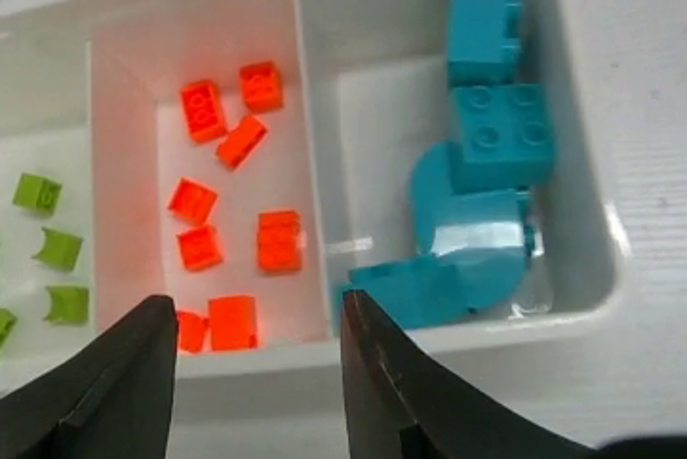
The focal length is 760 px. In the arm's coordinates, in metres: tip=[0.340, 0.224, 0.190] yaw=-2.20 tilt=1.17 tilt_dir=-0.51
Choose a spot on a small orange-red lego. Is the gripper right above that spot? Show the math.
Small orange-red lego: at (248, 134)
Spot straight below the gripper: (393, 368)
Error right in the picture ≈ -0.056 m
Error up in the picture ≈ 0.102 m
Picture right, in the arm's axes = (cos(yaw), sin(yaw)) = (cos(-2.20), sin(-2.20)) = (-0.589, -0.808)
Picture up, in the arm's axes = (-sin(yaw), cos(yaw)) = (0.808, -0.589)
Move = error right × picture right + error up × picture up = -0.056 × (-0.589, -0.808) + 0.102 × (0.808, -0.589) = (0.115, -0.015) m
Target = tip + move = (0.340, 0.224) + (0.115, -0.015) = (0.455, 0.209) m
Length of the move = √(0.115² + (-0.015)²) = 0.116 m
Lined up (within 0.02 m)? 0.116 ≥ 0.02, so no
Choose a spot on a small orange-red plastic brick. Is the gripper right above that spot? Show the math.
Small orange-red plastic brick: at (200, 96)
Spot straight below the gripper: (393, 368)
Error right in the picture ≈ -0.075 m
Error up in the picture ≈ 0.121 m
Picture right, in the arm's axes = (cos(yaw), sin(yaw)) = (cos(-2.20), sin(-2.20)) = (-0.589, -0.808)
Picture up, in the arm's axes = (-sin(yaw), cos(yaw)) = (0.808, -0.589)
Move = error right × picture right + error up × picture up = -0.075 × (-0.589, -0.808) + 0.121 × (0.808, -0.589) = (0.142, -0.011) m
Target = tip + move = (0.340, 0.224) + (0.142, -0.011) = (0.482, 0.213) m
Length of the move = √(0.142² + (-0.011)²) = 0.142 m
Lined up (within 0.02 m)? 0.142 ≥ 0.02, so no
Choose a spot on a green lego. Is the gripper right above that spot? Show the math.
Green lego: at (61, 248)
Spot straight below the gripper: (393, 368)
Error right in the picture ≈ -0.146 m
Error up in the picture ≈ 0.058 m
Picture right, in the arm's axes = (cos(yaw), sin(yaw)) = (cos(-2.20), sin(-2.20)) = (-0.589, -0.808)
Picture up, in the arm's axes = (-sin(yaw), cos(yaw)) = (0.808, -0.589)
Move = error right × picture right + error up × picture up = -0.146 × (-0.589, -0.808) + 0.058 × (0.808, -0.589) = (0.133, 0.084) m
Target = tip + move = (0.340, 0.224) + (0.133, 0.084) = (0.473, 0.308) m
Length of the move = √(0.133² + 0.084²) = 0.157 m
Lined up (within 0.02 m)? 0.157 ≥ 0.02, so no
